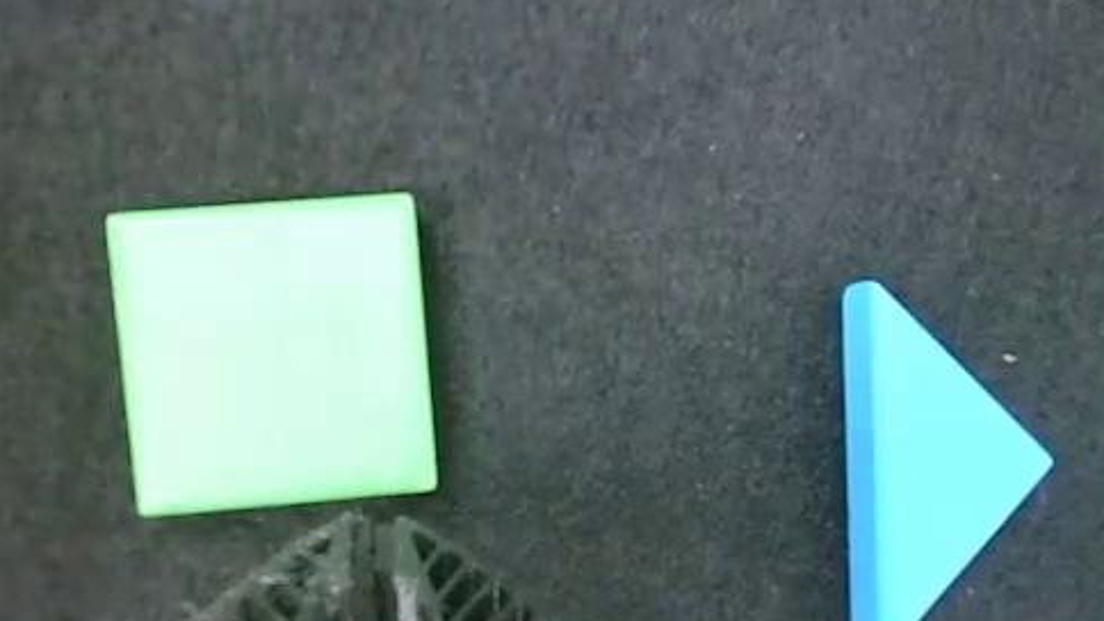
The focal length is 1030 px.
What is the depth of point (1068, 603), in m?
0.143
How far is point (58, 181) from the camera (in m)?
0.127
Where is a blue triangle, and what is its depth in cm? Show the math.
Pixel: (920, 464)
Endpoints: (844, 472), (1051, 466)
Apparent size = √((1051 - 844)² + (472 - 466)²) = 207 px
Physical size ≈ 2.5 cm
Depth = focal length × physical size / apparent size = 1030 × 2.5 / 207 = 12.4 cm
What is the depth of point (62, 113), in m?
0.126
